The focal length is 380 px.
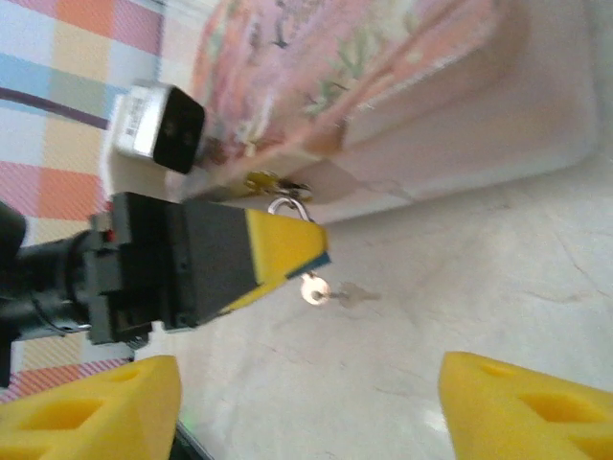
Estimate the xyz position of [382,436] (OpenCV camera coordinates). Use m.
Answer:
(0.054, 0.137, 0.249)

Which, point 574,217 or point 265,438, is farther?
point 265,438

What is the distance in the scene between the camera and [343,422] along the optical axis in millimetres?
277

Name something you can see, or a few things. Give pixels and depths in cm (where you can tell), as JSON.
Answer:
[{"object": "key", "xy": [313, 288], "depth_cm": 19.4}, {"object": "small brass padlock", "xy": [261, 181], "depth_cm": 18.8}, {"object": "silver ring", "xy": [289, 203]}]

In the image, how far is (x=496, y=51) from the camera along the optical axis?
0.334ft

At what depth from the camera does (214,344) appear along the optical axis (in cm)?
44.4

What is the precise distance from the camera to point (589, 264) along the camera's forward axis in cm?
16.9

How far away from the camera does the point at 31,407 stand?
0.068 meters

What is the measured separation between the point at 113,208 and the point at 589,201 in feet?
0.706

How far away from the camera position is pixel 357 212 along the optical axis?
0.755 ft

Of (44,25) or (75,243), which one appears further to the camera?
(44,25)

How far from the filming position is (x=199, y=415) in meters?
0.460

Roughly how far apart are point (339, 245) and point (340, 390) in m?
0.109

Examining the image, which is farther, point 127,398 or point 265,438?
point 265,438

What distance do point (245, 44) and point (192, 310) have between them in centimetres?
15.0

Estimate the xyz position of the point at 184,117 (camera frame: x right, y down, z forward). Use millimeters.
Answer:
(-64, -62, 203)

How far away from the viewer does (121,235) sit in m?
0.164

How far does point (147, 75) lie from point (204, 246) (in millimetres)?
718
